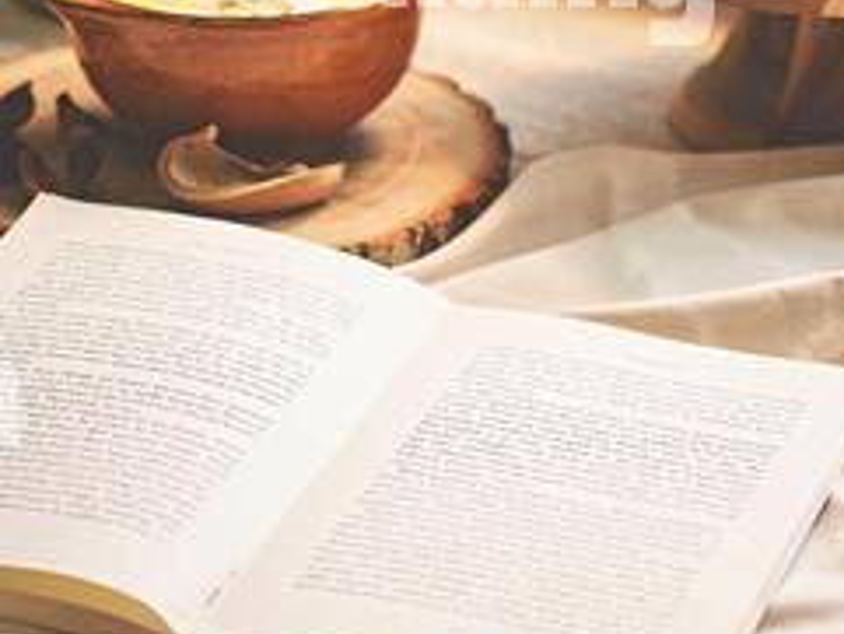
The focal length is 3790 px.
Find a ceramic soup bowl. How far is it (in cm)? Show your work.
Pixel: (243, 47)
Edge pixels: (61, 19), (418, 26)
Size in pixels = √((418 − 61)² + (26 − 19)²) = 357 px
Physical size ≈ 14.8 cm
Distance = focal length × physical size ÷ size in pixels = 3790 × 14.8 ÷ 357 = 157.1 cm
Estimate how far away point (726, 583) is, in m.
1.31
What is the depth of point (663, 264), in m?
1.53
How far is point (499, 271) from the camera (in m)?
1.51
